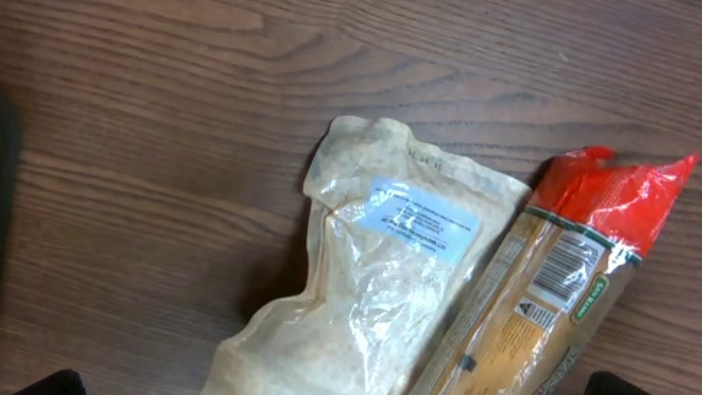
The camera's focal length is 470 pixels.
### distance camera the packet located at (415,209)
about 286 millimetres

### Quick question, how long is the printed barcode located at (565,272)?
about 43 millimetres

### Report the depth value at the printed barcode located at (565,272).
about 270 millimetres

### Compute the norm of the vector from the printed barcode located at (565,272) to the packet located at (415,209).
about 94 millimetres

